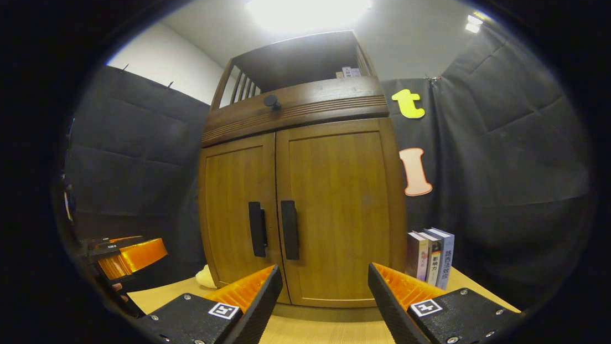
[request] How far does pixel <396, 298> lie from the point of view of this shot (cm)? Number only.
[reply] 7.0
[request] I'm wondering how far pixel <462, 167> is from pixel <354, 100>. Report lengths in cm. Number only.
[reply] 71.8
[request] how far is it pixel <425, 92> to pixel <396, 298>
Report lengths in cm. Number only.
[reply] 136.6
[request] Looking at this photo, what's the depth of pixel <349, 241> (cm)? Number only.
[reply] 32.9
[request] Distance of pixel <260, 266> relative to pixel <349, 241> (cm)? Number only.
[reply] 23.9
